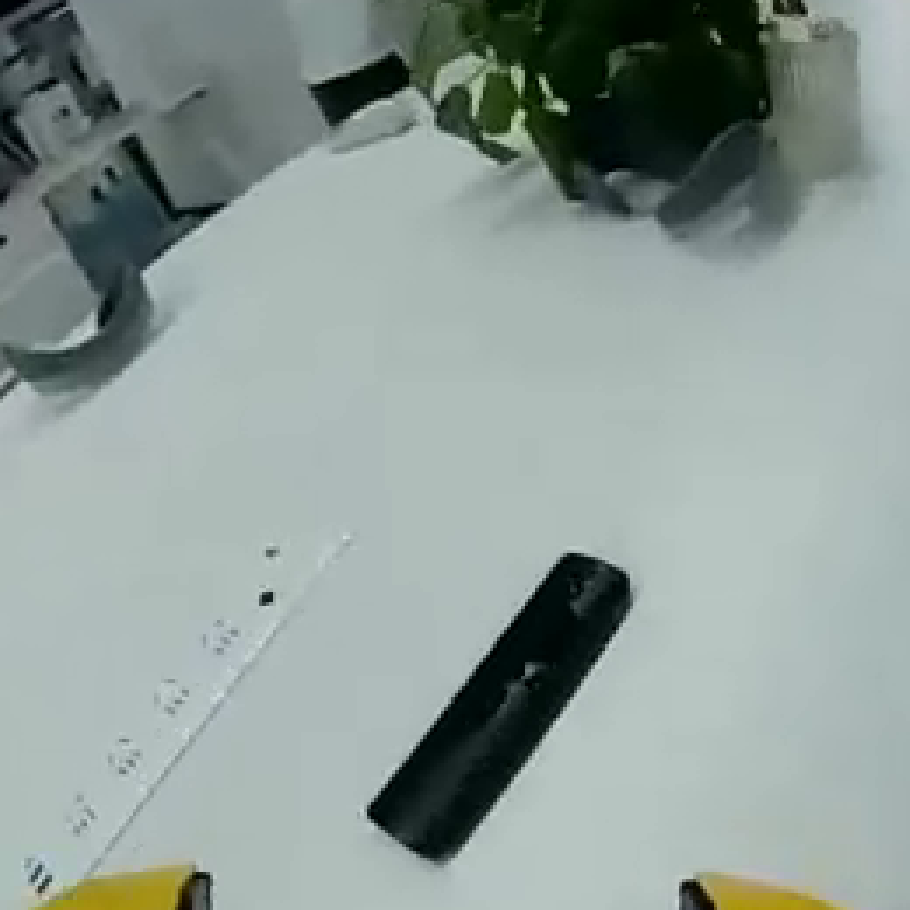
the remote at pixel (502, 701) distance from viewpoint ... 30.6cm
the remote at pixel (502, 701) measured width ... 4.1cm
